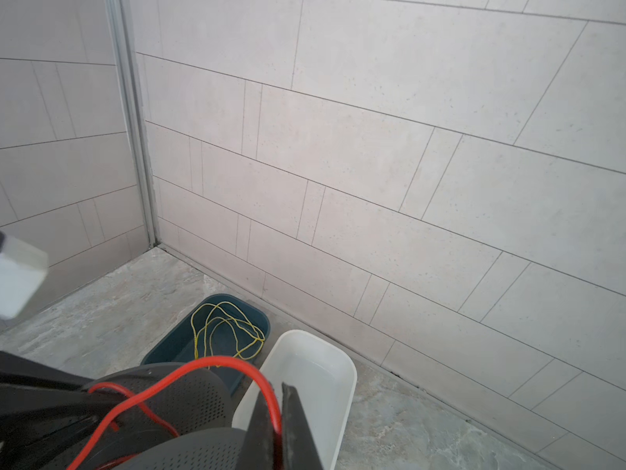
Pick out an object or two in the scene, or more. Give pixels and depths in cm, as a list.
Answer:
- dark blue tray (258, 316): 55.7 cm

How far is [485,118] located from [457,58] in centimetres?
8.1

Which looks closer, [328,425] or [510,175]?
[510,175]

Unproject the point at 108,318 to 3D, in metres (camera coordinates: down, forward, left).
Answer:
(0.172, 0.520, 0.454)

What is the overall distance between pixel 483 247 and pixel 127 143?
792mm

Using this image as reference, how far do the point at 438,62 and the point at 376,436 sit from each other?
0.566 meters

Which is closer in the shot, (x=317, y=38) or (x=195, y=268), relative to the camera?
(x=317, y=38)

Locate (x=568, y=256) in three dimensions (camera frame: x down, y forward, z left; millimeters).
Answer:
(30, 418, -350)

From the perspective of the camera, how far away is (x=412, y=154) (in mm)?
441

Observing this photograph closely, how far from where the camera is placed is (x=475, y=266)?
0.470 metres

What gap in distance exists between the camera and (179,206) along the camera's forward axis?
0.701 meters

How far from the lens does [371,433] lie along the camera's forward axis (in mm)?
483

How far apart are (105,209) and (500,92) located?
815mm

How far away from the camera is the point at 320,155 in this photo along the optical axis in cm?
49.6

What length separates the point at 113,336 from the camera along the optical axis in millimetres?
491

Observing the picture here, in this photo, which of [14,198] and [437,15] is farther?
[14,198]

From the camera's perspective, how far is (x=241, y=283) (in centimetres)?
71.7

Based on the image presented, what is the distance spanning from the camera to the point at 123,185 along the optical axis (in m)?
0.650
